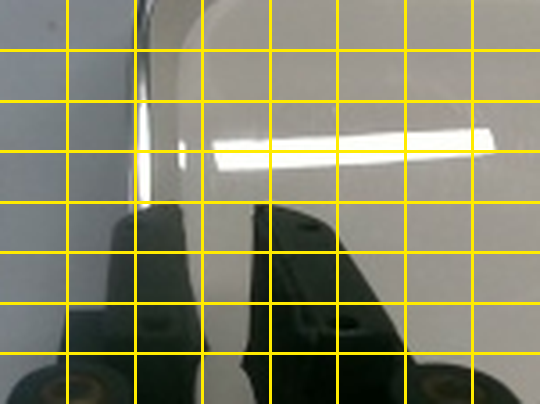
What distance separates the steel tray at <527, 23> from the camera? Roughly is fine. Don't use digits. Seventeen centimetres
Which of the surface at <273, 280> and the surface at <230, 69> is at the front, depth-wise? The surface at <273, 280>
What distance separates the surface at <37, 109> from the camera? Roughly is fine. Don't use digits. Fourteen centimetres
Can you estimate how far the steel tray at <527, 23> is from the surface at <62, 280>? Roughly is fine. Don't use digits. Eleven centimetres
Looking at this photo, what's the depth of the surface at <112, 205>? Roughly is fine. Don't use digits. Fourteen centimetres
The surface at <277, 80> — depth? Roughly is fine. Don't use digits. Fifteen centimetres
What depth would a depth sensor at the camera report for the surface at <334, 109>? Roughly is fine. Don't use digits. Sixteen centimetres
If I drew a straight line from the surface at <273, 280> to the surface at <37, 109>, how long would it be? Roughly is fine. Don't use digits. Seven centimetres
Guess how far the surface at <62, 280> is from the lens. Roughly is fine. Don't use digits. Fourteen centimetres
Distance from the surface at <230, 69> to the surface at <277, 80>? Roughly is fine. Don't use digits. One centimetre
